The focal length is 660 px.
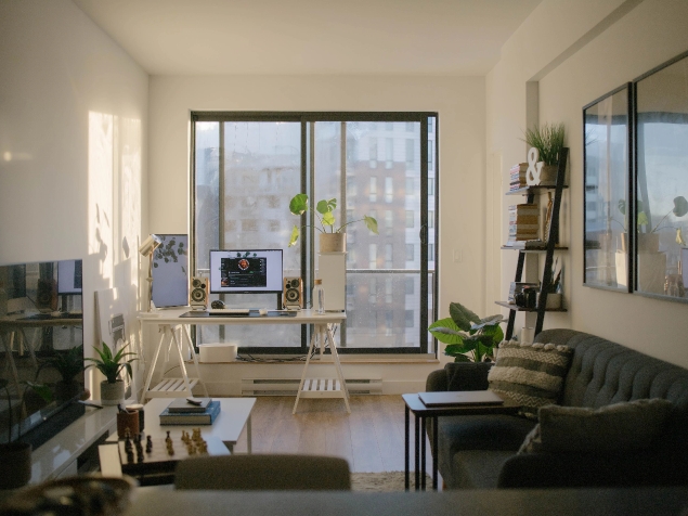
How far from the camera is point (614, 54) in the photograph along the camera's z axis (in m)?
3.32

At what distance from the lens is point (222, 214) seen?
19.5ft

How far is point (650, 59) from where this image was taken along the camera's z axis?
9.64ft

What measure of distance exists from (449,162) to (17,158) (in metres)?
3.58

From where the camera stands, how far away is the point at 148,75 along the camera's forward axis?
5.76 metres

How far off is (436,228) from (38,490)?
218 inches

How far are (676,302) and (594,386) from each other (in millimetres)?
505

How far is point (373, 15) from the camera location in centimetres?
429

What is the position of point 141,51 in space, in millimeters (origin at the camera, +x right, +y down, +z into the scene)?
(-1571, -1601, 5111)

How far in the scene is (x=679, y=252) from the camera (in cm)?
265

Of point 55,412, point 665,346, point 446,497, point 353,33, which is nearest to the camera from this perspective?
point 446,497

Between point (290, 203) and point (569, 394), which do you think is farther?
point (290, 203)

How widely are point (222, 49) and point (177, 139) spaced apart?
3.46 ft

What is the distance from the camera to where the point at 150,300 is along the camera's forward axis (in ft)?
17.6

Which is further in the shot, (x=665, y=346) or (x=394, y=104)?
(x=394, y=104)

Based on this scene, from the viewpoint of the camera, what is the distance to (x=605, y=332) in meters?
3.46

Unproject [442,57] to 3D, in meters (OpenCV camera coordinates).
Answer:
(0.79, -1.60, 5.27)

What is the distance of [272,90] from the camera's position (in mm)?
5793

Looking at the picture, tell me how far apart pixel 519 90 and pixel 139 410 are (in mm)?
3362

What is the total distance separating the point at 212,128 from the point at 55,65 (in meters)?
2.19

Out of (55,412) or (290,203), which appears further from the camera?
(290,203)

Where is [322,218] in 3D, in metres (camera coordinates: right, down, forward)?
(-0.19, -0.35, 5.76)

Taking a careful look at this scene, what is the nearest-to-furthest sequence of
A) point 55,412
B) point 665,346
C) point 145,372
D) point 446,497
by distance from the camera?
point 446,497
point 665,346
point 55,412
point 145,372
